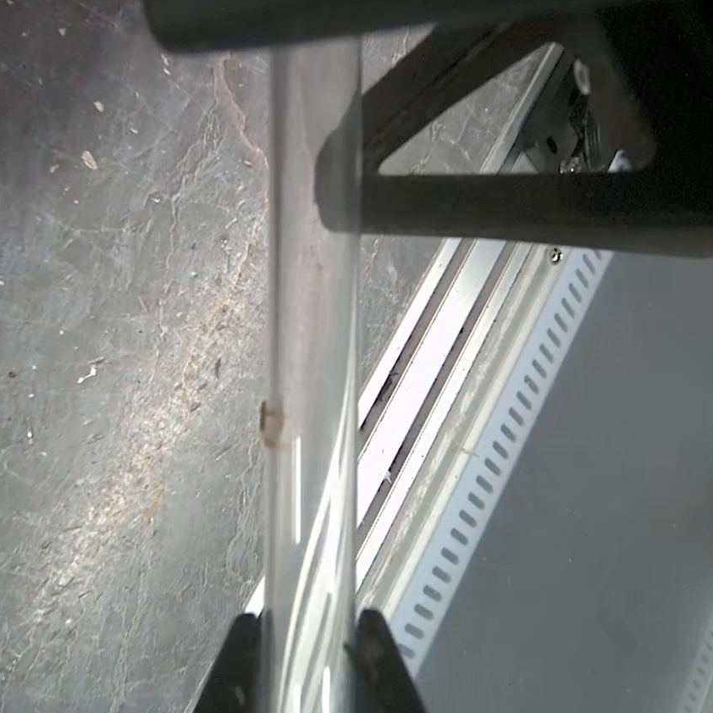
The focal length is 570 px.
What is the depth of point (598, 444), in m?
0.394
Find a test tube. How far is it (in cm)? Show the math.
Location: (310, 408)
Endpoints: (262, 442), (355, 443)
Apparent span = √((355 − 262)² + (443 − 442)²) = 93 px
Real span ≈ 1.5 cm
Depth = focal length × real span / apparent span = 570 × 1.5 / 93 = 9.2 cm
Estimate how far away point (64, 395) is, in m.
0.212
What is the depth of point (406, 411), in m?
0.302
